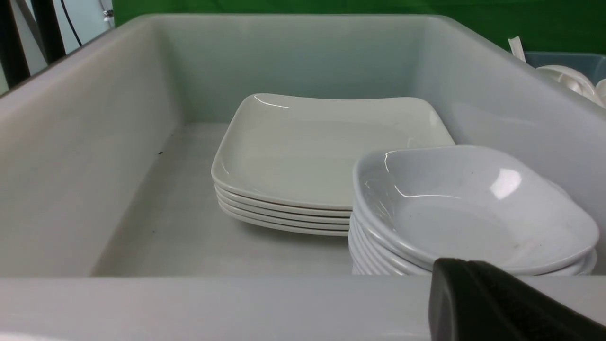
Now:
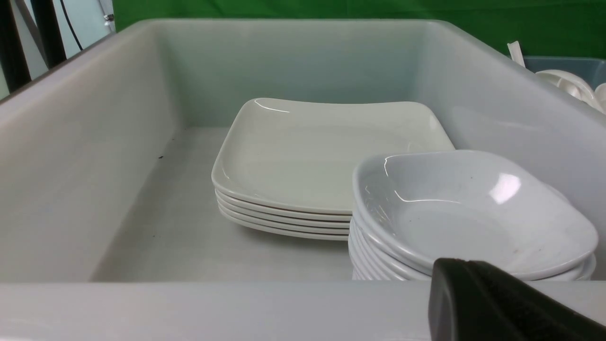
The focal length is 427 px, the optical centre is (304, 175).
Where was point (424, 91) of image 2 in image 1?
[424, 87]
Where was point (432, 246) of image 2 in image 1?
[433, 241]
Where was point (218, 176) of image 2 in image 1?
[217, 172]
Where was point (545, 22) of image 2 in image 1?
[546, 17]
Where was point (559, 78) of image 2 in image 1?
[560, 74]
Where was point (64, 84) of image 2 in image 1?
[63, 79]
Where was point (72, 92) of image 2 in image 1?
[71, 87]
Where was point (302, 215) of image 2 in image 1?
[302, 211]
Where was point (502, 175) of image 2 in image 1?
[502, 170]
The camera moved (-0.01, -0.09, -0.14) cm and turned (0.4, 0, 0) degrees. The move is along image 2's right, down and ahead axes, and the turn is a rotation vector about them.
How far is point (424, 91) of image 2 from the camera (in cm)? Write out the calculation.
Same point in image 1: (424, 87)
Lens distortion: small
Corrected for the turn = (424, 87) rotated by (-0.4, 0, 0) degrees = (424, 90)
Disparity in y = 90 - 91 = -1 px, too small to triangulate
Depth by eye ≈ 56.4 cm
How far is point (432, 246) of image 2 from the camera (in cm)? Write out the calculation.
Same point in image 1: (433, 241)
Lens distortion: small
Corrected for the turn = (433, 241) rotated by (-0.4, 0, 0) degrees = (433, 244)
Disparity in y = 244 - 246 = -2 px, too small to triangulate
Depth by eye ≈ 25.5 cm
